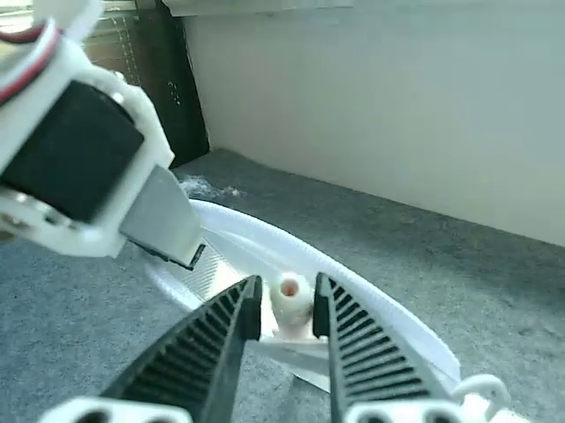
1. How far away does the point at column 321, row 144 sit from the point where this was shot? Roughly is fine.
~61 cm.
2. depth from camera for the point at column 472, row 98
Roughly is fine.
~43 cm.
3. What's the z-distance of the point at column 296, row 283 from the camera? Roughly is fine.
~13 cm.
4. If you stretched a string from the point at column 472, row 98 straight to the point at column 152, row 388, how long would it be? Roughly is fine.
~44 cm.
